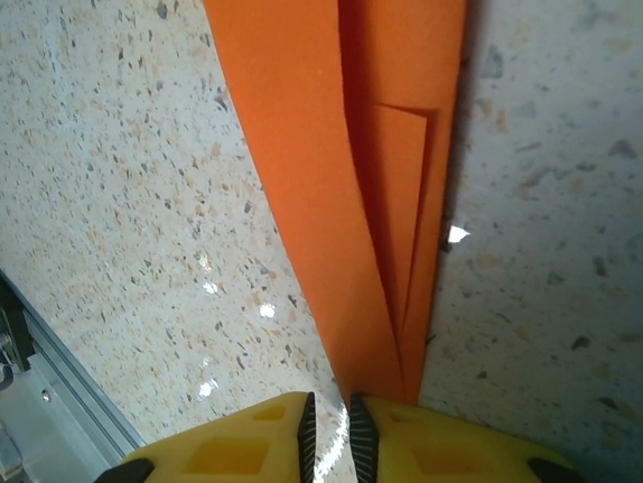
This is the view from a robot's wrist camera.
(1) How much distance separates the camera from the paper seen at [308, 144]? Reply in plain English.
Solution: Along the camera's viewing axis, the paper seen at [308, 144] is 7.4 cm out.
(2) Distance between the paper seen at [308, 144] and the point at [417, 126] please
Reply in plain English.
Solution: As the crow flies, the paper seen at [308, 144] to the point at [417, 126] is 2.0 cm.
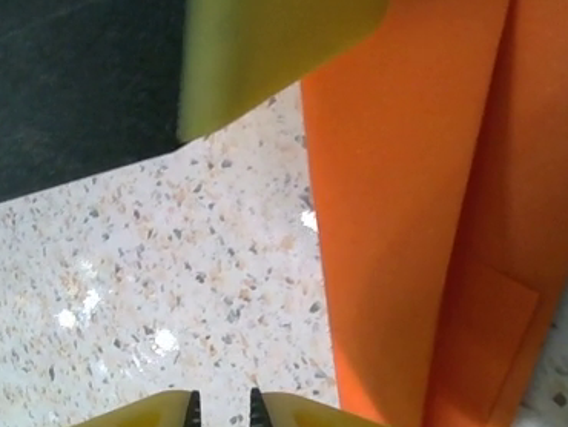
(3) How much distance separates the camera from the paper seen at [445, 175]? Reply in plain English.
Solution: Along the camera's viewing axis, the paper seen at [445, 175] is 10.0 cm out.
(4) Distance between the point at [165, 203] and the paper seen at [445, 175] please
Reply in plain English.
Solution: As the crow flies, the point at [165, 203] to the paper seen at [445, 175] is 7.5 cm.
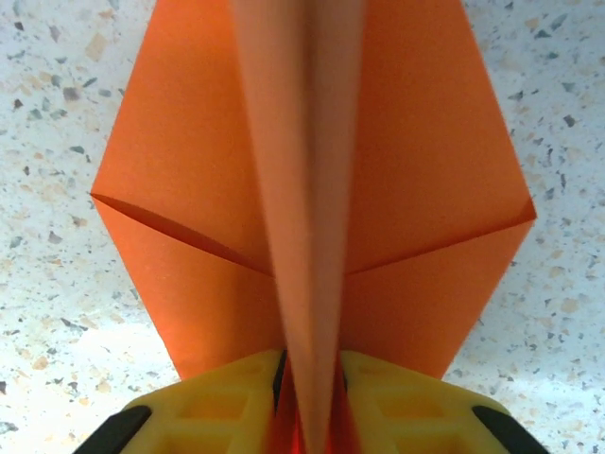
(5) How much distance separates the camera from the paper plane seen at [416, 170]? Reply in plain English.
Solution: Along the camera's viewing axis, the paper plane seen at [416, 170] is 8.3 cm out.
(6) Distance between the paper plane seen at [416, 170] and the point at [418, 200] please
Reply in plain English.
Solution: As the crow flies, the paper plane seen at [416, 170] to the point at [418, 200] is 0.7 cm.
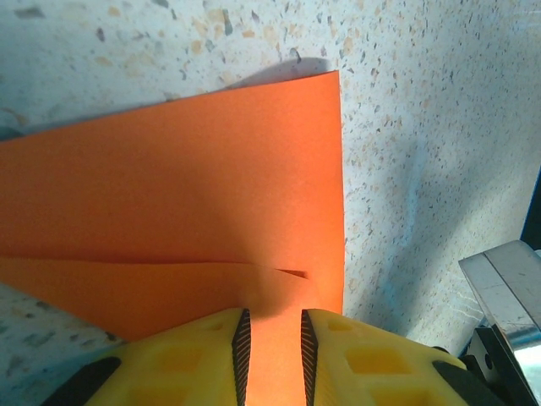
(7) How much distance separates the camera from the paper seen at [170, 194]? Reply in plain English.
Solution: Along the camera's viewing axis, the paper seen at [170, 194] is 6.7 cm out.
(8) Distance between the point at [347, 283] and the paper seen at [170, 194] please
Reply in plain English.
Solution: As the crow flies, the point at [347, 283] to the paper seen at [170, 194] is 9.3 cm.
